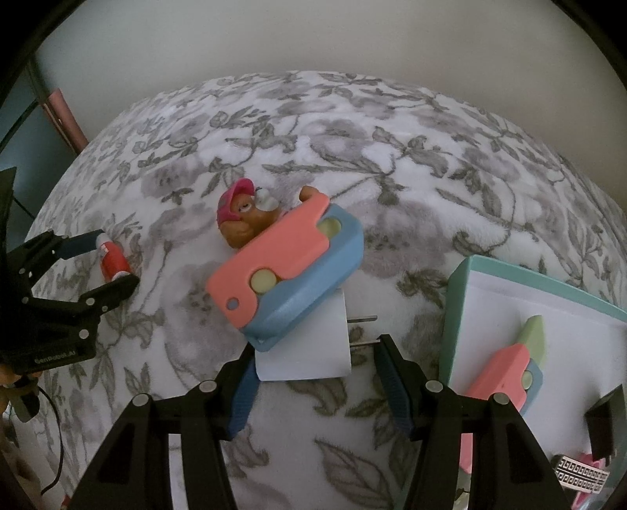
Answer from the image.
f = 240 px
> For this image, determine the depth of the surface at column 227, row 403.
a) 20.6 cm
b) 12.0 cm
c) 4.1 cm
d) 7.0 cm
d) 7.0 cm
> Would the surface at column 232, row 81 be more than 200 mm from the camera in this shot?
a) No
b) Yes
b) Yes
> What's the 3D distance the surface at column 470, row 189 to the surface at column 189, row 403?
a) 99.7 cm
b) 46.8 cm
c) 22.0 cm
c) 22.0 cm
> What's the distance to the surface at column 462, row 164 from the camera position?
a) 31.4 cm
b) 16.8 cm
b) 16.8 cm
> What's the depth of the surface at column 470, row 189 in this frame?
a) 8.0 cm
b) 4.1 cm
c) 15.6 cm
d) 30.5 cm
c) 15.6 cm
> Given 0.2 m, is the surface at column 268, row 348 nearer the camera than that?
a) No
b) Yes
b) Yes
